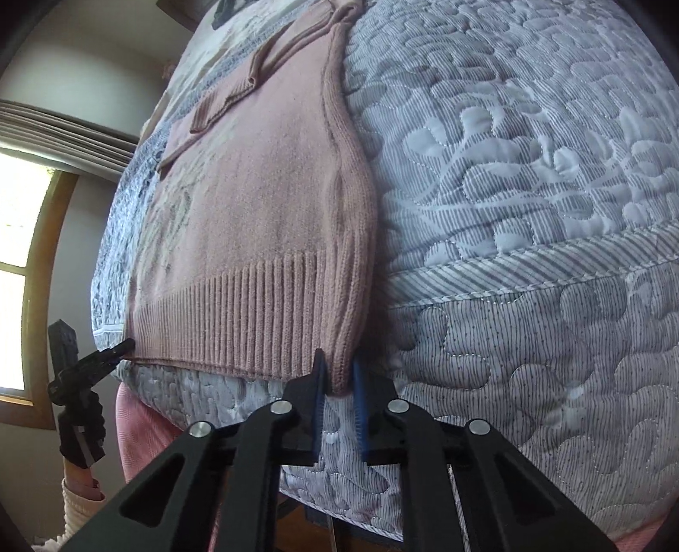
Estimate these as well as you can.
Prompt: How far is the spot at (138,158) from where the picture was taken?
Response: 26.4 inches

Prompt: Distance from camera to the bedspread at (531,188): does it exceed 2 inches? Write 1 for yes and 0 for no.
Response: 1

Prompt: Is the spot at (485,260) nearer than 3 inches to the camera or not? Write 1 for yes and 0 for no.
Response: 0

Prompt: What's the distance from my viewpoint to the spot at (279,455)?
Response: 2.5 inches

Prompt: Please report the distance between the lens and the spot at (412,437).
Response: 2.4 inches

